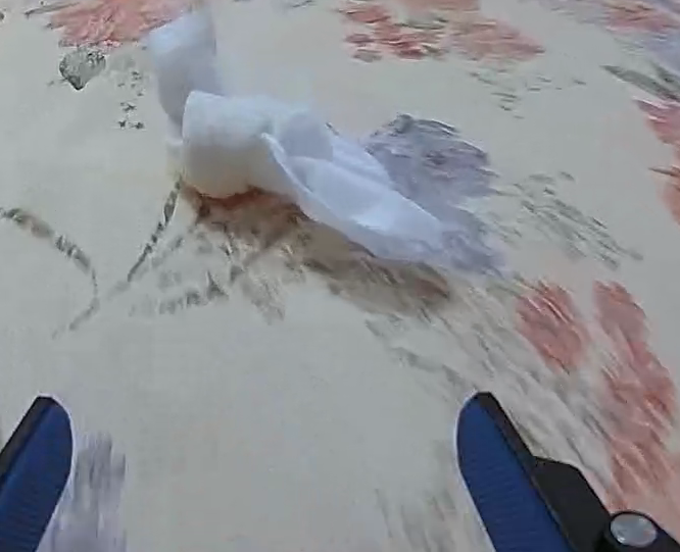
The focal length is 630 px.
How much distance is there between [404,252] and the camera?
0.215 meters

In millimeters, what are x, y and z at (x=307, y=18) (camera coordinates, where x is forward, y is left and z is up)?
(397, 19, 172)

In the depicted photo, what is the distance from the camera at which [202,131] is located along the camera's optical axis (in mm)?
224

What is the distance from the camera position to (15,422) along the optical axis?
165 mm

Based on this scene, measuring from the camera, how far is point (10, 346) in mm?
185

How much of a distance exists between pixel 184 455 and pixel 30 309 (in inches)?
3.18

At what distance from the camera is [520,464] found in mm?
98

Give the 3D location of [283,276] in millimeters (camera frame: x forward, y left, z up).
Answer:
(220, 20, 0)

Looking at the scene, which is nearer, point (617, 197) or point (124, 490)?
point (124, 490)

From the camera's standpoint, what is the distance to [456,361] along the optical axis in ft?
0.651

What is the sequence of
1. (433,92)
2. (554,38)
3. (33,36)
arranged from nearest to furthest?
(433,92), (33,36), (554,38)

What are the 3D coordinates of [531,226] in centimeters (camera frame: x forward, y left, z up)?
(25.3, -8.0, 2.0)

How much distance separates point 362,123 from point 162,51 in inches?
4.18

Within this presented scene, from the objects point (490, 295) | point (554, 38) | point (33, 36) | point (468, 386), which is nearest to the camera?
point (468, 386)

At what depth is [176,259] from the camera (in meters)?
0.221

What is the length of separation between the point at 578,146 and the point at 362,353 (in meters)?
0.182

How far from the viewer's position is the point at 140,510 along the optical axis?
0.152 m

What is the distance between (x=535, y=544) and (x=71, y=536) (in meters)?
0.116

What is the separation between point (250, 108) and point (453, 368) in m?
0.119

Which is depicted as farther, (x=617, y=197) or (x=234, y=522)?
(x=617, y=197)

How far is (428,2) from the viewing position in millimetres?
443

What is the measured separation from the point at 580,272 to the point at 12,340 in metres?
0.208

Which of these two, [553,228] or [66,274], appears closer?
[66,274]
